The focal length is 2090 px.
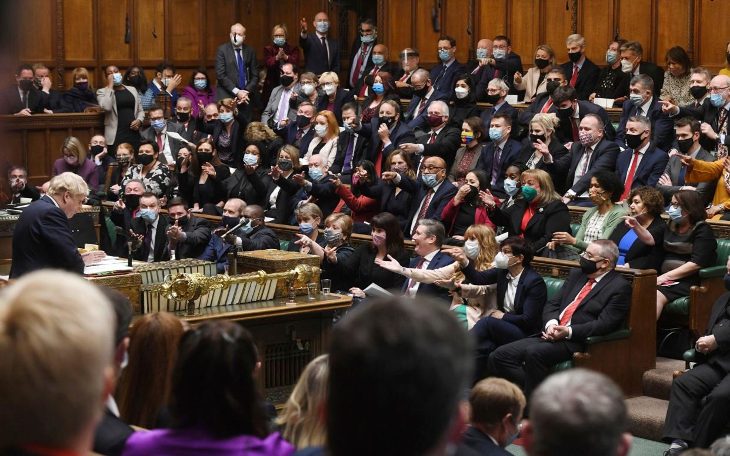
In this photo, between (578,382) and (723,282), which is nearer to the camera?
(578,382)

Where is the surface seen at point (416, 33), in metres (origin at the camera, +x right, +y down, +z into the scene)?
(0.63, -2.42, 25.97)

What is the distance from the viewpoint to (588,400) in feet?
10.8

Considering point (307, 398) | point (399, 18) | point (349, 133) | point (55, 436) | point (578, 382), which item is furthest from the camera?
point (399, 18)

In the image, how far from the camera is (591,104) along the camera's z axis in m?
17.7

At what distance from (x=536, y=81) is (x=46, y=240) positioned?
11188 mm

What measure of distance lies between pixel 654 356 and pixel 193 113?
13.3 metres

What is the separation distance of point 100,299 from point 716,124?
14.2m

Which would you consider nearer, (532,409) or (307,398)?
(532,409)

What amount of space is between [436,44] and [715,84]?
977cm

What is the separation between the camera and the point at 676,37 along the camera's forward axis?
848 inches

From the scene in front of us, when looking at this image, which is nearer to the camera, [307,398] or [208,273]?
[307,398]

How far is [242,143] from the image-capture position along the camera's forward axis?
2167 cm

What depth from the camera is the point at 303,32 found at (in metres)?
25.4

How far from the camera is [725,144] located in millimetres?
15102

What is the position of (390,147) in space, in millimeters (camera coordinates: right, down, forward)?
(222, -709, 18359)

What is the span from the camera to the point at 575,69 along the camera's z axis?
67.0ft

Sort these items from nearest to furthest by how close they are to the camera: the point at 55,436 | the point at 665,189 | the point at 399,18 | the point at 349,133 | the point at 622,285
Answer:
the point at 55,436 < the point at 622,285 < the point at 665,189 < the point at 349,133 < the point at 399,18

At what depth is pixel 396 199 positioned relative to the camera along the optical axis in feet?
53.7

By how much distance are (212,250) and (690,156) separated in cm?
343

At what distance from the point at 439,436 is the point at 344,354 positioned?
153 mm

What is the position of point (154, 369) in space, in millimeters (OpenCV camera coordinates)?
(-622, 418, 6180)

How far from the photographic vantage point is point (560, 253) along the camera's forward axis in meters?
13.5
